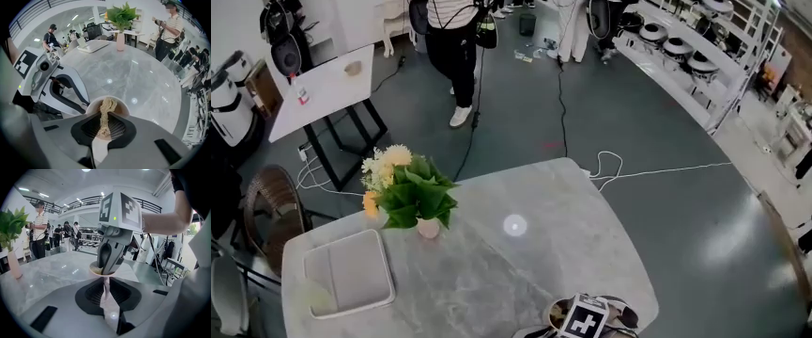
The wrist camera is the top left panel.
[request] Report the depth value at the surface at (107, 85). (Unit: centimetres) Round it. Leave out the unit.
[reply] 21
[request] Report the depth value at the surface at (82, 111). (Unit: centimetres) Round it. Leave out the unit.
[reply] 8
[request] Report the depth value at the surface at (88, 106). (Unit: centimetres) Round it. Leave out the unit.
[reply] 10
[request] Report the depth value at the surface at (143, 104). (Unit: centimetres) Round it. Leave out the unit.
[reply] 15
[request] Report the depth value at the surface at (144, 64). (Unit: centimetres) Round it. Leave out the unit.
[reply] 24
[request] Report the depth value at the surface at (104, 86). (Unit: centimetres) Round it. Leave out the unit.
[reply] 21
